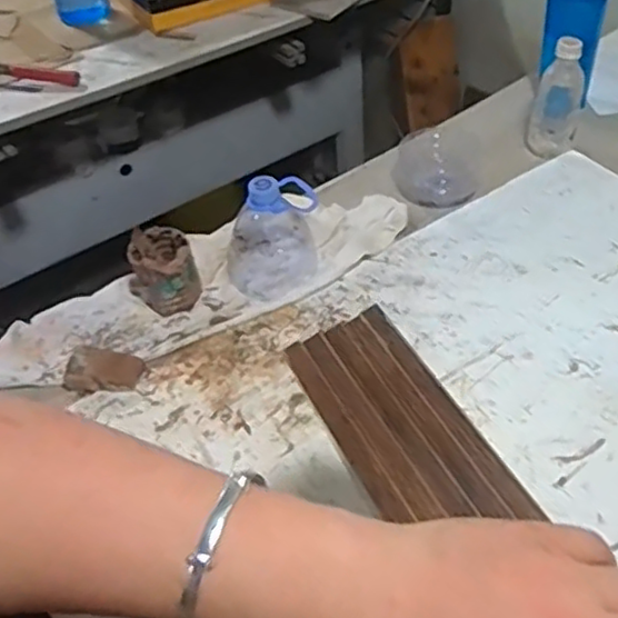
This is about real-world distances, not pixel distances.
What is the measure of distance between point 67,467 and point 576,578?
0.618 ft

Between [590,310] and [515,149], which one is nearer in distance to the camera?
[590,310]

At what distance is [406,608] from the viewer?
10.14 inches

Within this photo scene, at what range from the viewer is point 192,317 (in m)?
0.79

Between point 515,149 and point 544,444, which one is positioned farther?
point 515,149

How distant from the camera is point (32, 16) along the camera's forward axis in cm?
151.2

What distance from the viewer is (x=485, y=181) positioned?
3.139ft

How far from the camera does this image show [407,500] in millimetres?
315

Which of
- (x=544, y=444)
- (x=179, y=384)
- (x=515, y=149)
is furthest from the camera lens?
(x=515, y=149)

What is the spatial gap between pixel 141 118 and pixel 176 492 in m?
1.55

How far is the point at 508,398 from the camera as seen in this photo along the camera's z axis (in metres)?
0.68

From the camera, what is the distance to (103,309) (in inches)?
31.86

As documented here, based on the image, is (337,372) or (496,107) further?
(496,107)

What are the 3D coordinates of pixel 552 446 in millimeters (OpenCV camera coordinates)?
(221, 123, 643)

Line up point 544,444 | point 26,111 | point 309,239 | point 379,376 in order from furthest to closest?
point 26,111, point 309,239, point 544,444, point 379,376

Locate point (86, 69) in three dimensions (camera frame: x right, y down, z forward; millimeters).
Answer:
(-397, -432, 1295)

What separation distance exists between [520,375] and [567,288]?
0.461 ft

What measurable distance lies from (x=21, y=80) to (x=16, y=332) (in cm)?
67.5

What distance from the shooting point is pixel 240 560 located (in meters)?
0.26

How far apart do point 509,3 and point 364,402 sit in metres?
1.50

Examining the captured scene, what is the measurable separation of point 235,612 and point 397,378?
5.79 inches

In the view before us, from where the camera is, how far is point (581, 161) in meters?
0.93

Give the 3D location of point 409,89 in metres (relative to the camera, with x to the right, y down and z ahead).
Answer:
(0.252, -0.547, 1.741)
